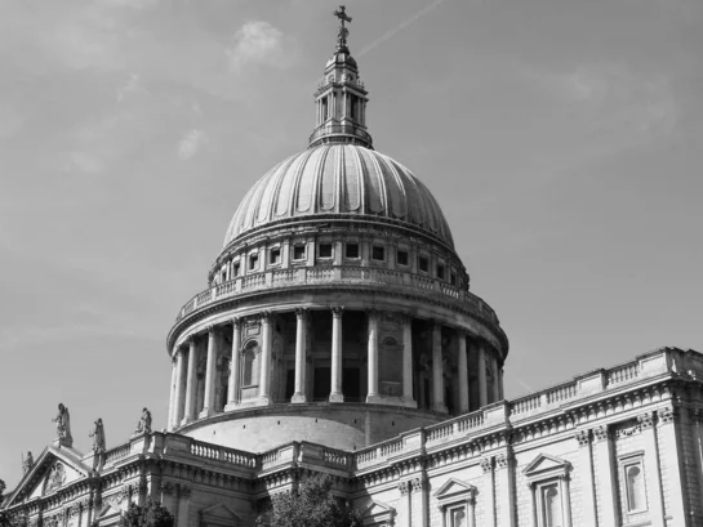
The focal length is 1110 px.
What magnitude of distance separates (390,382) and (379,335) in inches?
116

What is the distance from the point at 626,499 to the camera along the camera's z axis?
44501 millimetres

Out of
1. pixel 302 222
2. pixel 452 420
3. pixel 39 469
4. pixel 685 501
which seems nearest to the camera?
pixel 685 501

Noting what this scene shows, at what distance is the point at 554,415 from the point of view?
48.1 metres

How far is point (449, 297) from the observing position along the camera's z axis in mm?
71690

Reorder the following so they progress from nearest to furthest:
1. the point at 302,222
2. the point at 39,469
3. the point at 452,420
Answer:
the point at 452,420 < the point at 39,469 < the point at 302,222

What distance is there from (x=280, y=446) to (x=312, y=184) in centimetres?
2445

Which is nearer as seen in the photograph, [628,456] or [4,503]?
[628,456]

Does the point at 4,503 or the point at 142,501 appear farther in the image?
the point at 4,503

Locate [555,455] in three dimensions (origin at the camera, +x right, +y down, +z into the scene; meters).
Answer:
(8.83, 8.33, 47.97)

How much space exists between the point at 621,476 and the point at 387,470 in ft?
47.2

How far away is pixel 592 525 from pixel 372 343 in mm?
25366

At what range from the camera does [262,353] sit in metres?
69.1

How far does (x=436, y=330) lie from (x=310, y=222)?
1195 cm

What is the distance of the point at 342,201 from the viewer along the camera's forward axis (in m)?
76.7

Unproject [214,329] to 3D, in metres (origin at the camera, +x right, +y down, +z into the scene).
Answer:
(-8.99, 4.33, 72.80)

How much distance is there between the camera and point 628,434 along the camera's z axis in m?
45.2

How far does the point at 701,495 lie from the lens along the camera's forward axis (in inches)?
1676

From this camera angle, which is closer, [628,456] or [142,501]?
[628,456]

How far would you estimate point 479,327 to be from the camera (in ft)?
242

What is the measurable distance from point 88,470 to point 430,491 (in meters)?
18.5

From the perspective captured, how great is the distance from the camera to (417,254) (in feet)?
251

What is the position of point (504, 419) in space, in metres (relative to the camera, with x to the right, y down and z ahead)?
(7.02, 7.14, 50.66)
